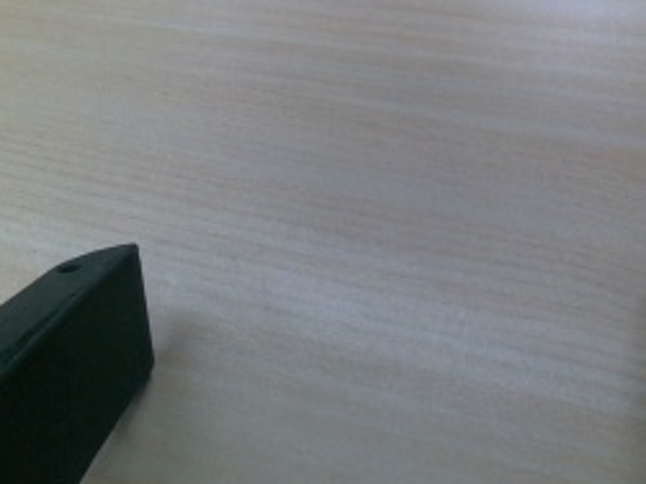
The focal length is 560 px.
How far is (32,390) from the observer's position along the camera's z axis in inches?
2.63

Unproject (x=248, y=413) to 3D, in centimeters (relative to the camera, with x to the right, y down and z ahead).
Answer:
(-1.5, 3.4, 11.5)

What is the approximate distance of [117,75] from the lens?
0.498 feet

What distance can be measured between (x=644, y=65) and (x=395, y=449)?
0.116 metres

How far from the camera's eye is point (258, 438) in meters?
0.112

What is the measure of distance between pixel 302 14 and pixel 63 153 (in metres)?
0.072

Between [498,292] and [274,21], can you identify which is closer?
[498,292]

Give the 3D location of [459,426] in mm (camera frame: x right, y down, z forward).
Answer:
(27, 36, 109)

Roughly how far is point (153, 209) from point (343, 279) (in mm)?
48

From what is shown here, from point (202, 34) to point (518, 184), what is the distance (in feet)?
0.308

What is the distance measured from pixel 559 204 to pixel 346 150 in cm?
5.2

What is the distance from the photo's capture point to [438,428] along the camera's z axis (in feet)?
0.360

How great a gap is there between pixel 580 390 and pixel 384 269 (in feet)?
0.155

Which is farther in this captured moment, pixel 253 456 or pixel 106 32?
pixel 106 32

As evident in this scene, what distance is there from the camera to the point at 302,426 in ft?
0.369

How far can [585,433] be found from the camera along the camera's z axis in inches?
4.19

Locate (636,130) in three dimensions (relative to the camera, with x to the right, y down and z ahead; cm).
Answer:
(7.8, -2.8, 13.1)

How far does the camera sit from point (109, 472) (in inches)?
3.62

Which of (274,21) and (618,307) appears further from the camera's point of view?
(274,21)

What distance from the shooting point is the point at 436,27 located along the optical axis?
0.149 meters

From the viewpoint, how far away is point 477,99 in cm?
13.9
